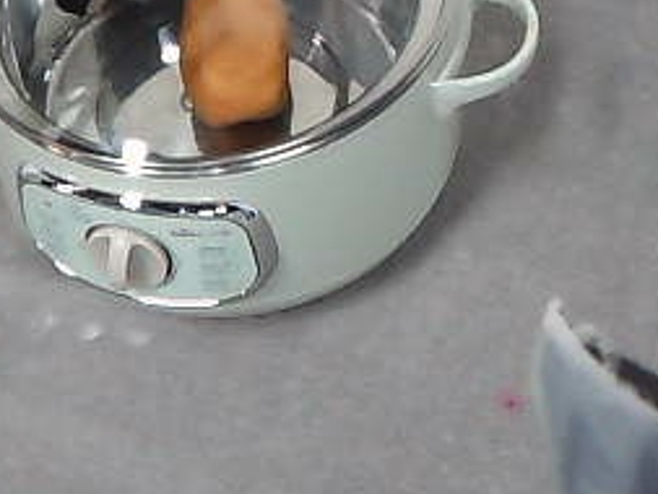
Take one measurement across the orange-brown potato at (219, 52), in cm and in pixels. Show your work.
True span ~ 5.4 cm
Edge pixels: (180, 52), (289, 52)
Span in pixels = 289 - 180 = 109 px
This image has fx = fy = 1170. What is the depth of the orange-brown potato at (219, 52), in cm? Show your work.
Distance = focal length * true span / span in pixels = 1170 * 5.4 / 109 = 58.0 cm
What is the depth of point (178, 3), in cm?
65.9
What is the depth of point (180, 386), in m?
0.566
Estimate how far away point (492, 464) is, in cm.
52.1
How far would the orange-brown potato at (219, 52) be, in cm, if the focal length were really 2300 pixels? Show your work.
Distance = focal length * true span / span in pixels = 2300 * 5.4 / 109 = 113.9 cm
